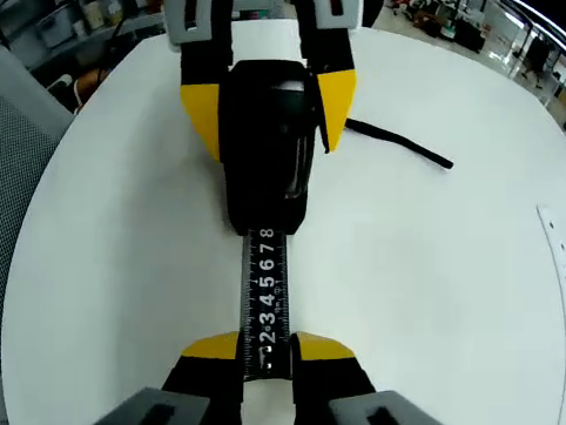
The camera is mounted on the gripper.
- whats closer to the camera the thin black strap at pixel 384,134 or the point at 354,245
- It's the point at 354,245.
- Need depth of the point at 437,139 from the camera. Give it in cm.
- The camera is 20.9 cm from the point at 437,139.
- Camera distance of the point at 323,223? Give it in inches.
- About 6.2 in.
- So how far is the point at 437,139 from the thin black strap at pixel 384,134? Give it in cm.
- Straight line: 6.9 cm.
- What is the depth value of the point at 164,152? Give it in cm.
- I'd estimate 18.8 cm.
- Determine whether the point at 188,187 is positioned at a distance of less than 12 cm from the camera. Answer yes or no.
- no
